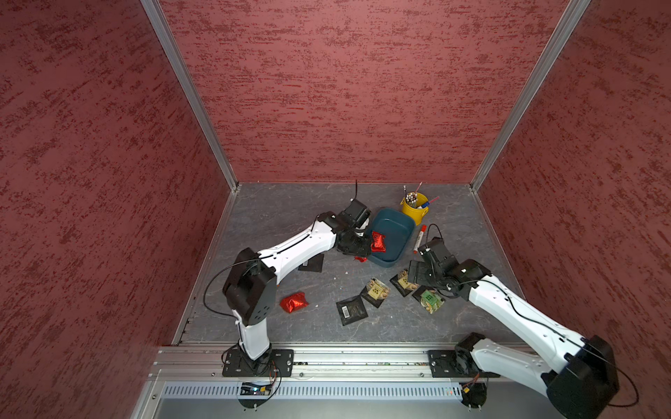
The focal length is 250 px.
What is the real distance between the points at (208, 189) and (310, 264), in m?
0.53
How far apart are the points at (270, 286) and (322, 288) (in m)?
0.47
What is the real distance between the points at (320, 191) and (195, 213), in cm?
52.5
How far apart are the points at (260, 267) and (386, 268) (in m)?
0.57
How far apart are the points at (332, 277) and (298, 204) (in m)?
0.39
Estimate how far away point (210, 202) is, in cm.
106.9
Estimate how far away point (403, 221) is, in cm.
105.9
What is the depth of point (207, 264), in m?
1.01
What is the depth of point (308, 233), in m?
0.56
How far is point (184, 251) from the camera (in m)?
0.89
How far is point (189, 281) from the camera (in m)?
0.92
